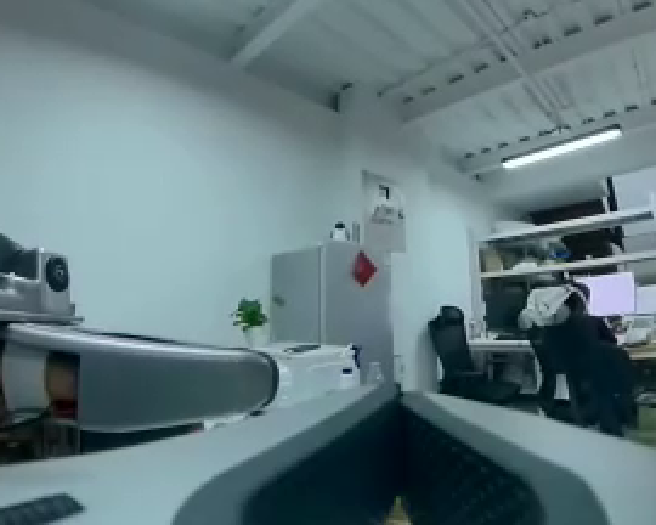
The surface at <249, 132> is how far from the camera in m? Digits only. 2.22
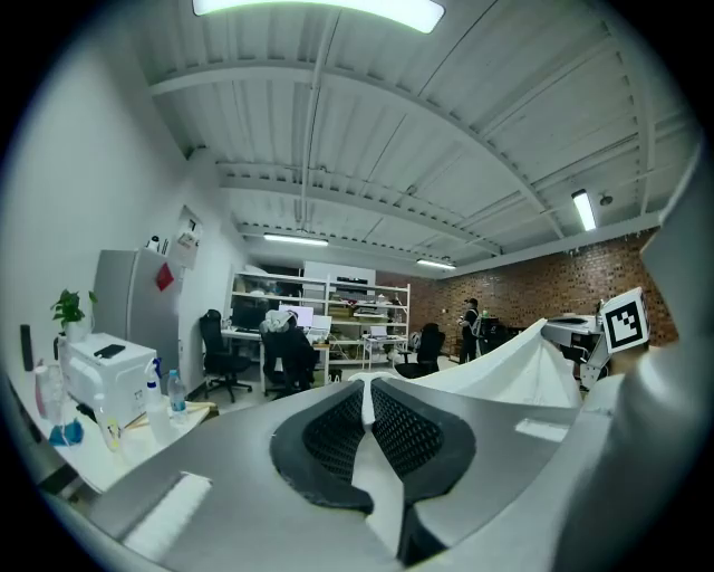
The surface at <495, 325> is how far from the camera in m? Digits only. 2.35
